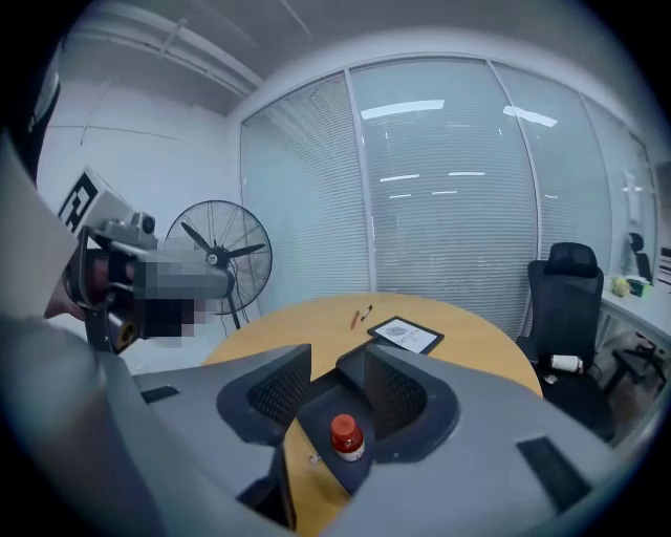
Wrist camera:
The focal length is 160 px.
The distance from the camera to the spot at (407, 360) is 7.8 cm.
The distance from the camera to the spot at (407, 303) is 70.8 cm.
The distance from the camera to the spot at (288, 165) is 102.4 cm.
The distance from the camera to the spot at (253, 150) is 110.6 cm.
